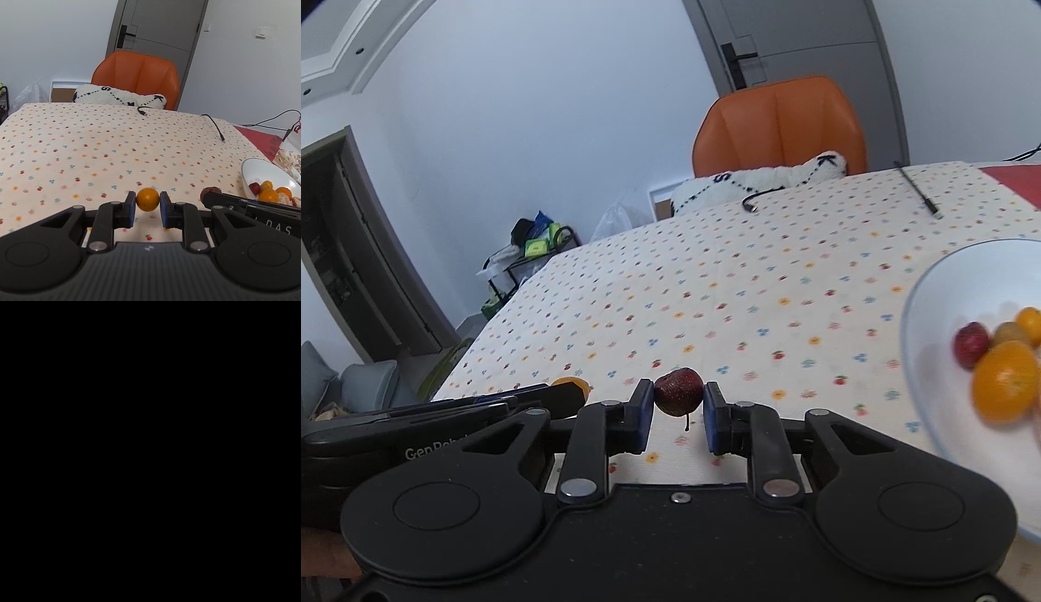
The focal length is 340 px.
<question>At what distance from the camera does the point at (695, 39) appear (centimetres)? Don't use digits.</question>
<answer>one hundred twenty-four centimetres</answer>
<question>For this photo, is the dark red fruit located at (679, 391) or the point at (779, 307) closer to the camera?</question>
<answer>the dark red fruit located at (679, 391)</answer>
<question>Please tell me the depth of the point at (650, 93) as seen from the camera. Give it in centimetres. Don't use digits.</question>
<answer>one hundred forty-two centimetres</answer>
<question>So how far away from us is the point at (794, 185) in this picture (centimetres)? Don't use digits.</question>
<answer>seventy-four centimetres</answer>
